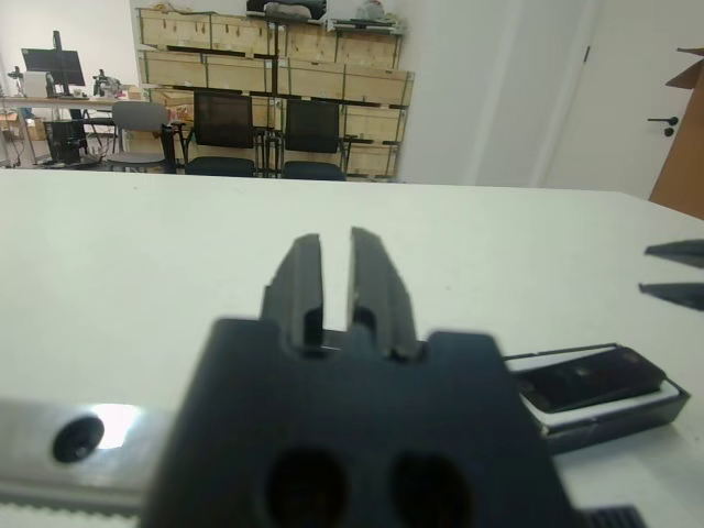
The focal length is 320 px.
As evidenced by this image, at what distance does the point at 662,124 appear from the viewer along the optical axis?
1.892 m

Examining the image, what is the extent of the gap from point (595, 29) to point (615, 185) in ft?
3.868

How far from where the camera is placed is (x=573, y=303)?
29.2 cm

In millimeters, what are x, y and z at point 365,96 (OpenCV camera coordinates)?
(246, -1250, 2396)

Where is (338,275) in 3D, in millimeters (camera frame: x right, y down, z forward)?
(5, 9, 303)

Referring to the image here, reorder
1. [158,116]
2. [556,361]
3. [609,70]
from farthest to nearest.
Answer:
[609,70], [158,116], [556,361]

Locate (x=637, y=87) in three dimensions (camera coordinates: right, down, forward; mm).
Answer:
(1971, -1151, 2027)

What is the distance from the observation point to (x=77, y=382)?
0.176m

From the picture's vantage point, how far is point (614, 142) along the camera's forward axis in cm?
219.0

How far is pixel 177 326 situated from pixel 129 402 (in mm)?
65

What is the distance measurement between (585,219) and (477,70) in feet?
8.011

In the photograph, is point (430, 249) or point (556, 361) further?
point (430, 249)

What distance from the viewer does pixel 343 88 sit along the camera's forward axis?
92.54 inches

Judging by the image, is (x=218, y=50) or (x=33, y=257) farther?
(x=218, y=50)

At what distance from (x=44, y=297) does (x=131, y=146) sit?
2.327 m

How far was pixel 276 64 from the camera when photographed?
2.259 metres

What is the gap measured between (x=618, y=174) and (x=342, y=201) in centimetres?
256.6

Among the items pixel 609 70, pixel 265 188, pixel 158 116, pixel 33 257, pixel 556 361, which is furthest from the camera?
pixel 609 70

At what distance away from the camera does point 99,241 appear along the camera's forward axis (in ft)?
1.101

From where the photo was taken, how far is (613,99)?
2191 millimetres

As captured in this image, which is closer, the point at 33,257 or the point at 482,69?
the point at 33,257

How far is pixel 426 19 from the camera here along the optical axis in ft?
7.539

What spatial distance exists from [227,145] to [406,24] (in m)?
1.662
